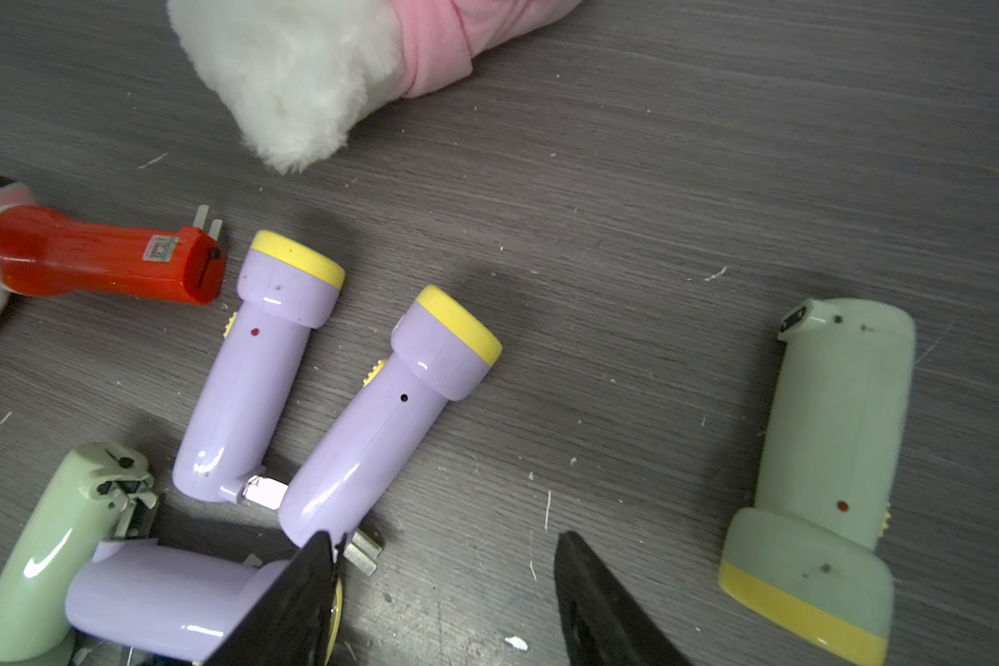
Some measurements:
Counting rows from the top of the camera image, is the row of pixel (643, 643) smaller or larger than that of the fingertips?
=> larger
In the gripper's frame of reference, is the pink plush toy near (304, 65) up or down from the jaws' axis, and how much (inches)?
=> up 4.4 inches
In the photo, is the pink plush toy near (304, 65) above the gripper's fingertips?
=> yes
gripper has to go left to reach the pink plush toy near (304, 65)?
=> yes
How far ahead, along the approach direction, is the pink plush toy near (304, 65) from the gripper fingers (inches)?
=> 4.3 inches
